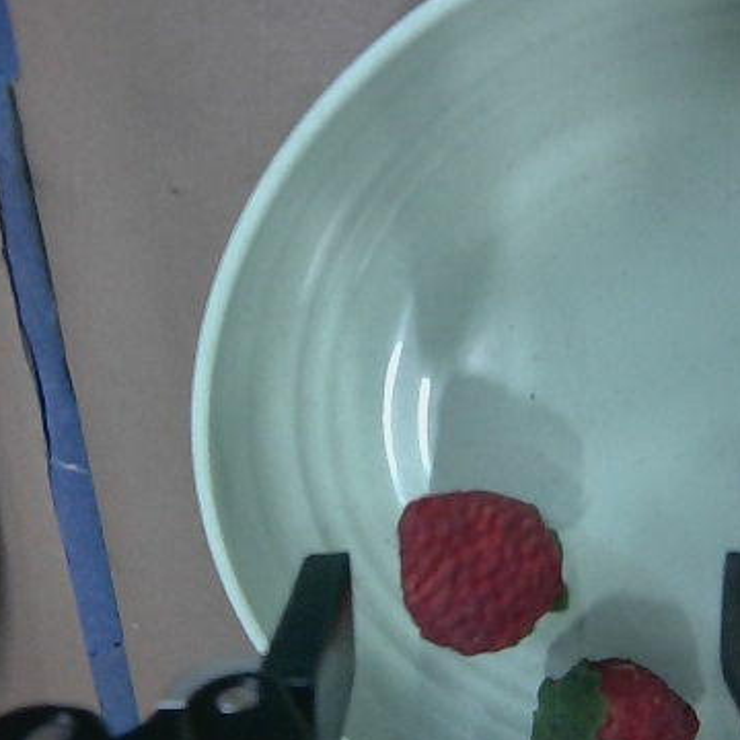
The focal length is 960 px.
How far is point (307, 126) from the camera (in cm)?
14.9
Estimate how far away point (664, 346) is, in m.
0.181
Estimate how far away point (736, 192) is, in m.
0.166
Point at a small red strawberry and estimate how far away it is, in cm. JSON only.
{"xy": [479, 549], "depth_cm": 18.1}
